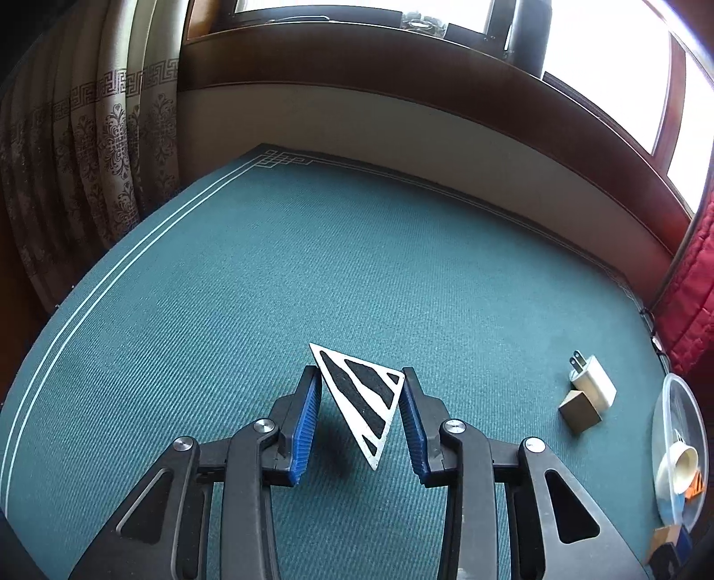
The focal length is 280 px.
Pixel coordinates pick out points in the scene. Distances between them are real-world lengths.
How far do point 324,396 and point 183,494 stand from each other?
98 mm

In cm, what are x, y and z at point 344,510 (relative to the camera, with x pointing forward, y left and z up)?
(10.1, 0.6, -9.6)

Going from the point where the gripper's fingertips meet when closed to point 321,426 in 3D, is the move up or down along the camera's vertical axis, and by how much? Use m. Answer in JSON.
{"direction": "down", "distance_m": 0.028}

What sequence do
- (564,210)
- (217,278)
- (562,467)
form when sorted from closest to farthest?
(562,467) < (217,278) < (564,210)

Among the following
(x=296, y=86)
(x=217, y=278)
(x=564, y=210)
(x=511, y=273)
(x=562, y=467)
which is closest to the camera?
(x=562, y=467)

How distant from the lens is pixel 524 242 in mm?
321

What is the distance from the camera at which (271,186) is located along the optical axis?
0.291 m

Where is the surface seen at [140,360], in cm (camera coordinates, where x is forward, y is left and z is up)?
(12.6, 13.1, -3.6)

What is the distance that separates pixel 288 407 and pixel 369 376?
3.4cm

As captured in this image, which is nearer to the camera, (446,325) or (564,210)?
(446,325)

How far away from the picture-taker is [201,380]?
0.428 ft

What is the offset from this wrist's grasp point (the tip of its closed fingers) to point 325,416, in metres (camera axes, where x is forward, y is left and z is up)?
(0.003, 0.016, -0.024)

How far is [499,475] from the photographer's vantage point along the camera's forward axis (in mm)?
63

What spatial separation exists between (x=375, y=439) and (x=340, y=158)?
40.6 cm

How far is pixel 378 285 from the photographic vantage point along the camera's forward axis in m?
0.207

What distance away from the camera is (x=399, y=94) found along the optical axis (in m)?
0.303

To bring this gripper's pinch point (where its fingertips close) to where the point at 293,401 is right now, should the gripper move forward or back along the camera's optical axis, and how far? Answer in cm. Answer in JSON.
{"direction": "back", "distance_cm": 3.8}

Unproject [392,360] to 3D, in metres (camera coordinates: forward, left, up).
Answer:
(0.164, -0.022, -0.036)

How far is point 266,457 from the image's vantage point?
68 millimetres

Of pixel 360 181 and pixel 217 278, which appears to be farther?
pixel 360 181

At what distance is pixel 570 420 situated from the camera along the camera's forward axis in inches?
5.61

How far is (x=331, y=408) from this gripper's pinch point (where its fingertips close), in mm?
26

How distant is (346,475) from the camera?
0.113 meters

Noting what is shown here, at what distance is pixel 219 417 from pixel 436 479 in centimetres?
10.9

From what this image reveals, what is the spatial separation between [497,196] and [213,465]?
46.5 centimetres

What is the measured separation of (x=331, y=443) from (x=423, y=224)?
0.240 m
